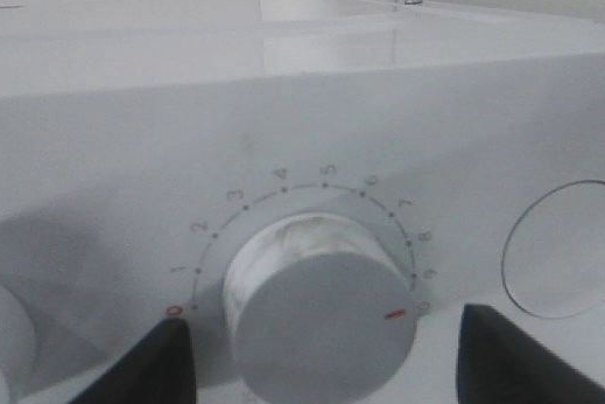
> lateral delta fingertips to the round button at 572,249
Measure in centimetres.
6.0 cm to the right, roughly.
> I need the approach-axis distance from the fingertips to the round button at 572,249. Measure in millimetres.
Around 19 mm forward.
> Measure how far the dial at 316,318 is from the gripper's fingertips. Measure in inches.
Close to 0.6 in.
